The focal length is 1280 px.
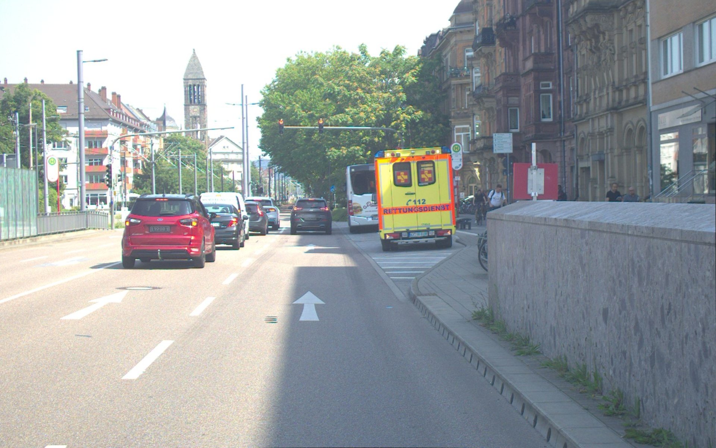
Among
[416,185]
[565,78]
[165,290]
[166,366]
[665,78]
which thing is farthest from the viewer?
[565,78]

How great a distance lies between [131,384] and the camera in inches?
420

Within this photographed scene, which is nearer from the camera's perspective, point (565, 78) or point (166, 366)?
point (166, 366)

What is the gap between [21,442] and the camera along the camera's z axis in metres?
8.12

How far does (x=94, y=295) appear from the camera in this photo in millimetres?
19846

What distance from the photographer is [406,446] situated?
26.5ft

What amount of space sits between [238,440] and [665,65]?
43.0 m

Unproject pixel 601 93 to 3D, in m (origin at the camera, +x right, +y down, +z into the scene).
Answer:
(11.64, -5.93, 60.57)

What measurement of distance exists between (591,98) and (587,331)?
53.6 metres

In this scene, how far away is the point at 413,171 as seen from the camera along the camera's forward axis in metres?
34.6

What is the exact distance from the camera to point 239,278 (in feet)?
79.4

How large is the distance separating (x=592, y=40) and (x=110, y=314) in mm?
48234

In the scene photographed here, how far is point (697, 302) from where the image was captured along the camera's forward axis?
678 cm

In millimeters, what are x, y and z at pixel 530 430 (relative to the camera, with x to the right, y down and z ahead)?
(1187, 1426, 8691)

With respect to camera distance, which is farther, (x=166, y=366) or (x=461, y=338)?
(x=461, y=338)

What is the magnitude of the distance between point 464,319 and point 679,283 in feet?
27.5

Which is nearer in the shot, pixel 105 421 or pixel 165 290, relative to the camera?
pixel 105 421

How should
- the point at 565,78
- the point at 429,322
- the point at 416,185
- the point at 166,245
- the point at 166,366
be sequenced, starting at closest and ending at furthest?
the point at 166,366 → the point at 429,322 → the point at 166,245 → the point at 416,185 → the point at 565,78

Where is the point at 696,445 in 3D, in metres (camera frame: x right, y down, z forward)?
(1.84, 1.21, 6.91)

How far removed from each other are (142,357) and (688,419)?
6582 mm

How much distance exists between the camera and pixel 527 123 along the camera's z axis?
7822cm

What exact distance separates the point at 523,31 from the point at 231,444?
71882 millimetres

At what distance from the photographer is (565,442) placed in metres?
7.77
